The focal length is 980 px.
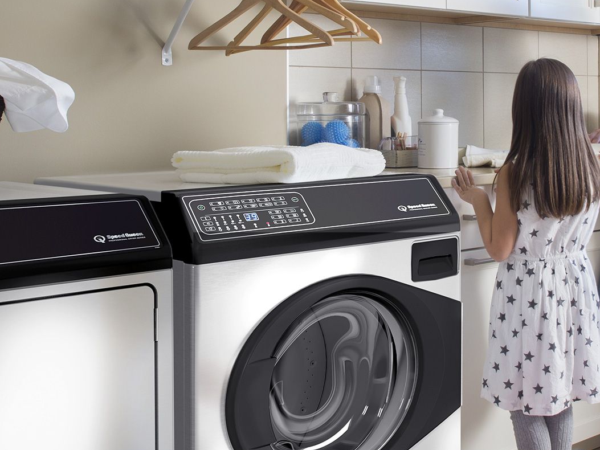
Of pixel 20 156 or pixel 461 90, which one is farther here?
pixel 461 90

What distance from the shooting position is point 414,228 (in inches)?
72.9

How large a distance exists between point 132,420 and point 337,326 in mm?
414

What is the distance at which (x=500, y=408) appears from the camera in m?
2.19

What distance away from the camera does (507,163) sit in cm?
205

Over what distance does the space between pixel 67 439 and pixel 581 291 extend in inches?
44.2

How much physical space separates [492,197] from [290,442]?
80 cm

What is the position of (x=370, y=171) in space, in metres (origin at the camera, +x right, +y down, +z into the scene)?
(0.14, -0.11, 1.96)

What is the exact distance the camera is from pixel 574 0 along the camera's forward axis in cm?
286

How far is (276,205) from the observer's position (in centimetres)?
172

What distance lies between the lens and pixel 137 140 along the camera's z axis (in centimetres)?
233

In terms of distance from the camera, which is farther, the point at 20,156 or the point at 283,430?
the point at 20,156

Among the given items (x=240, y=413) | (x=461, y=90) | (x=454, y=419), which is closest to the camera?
(x=240, y=413)

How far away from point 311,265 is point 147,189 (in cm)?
32

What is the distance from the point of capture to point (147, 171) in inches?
91.1

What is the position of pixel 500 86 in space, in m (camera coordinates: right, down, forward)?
(0.63, -0.44, 3.04)

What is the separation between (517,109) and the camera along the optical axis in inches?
80.5

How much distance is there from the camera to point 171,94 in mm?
2370

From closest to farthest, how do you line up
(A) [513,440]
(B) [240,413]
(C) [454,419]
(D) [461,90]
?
(B) [240,413] → (C) [454,419] → (A) [513,440] → (D) [461,90]

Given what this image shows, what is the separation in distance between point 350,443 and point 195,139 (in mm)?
919

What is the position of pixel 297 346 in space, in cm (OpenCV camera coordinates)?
(0, 22, 176)

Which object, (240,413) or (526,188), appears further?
(526,188)

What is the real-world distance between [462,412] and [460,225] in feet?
1.71
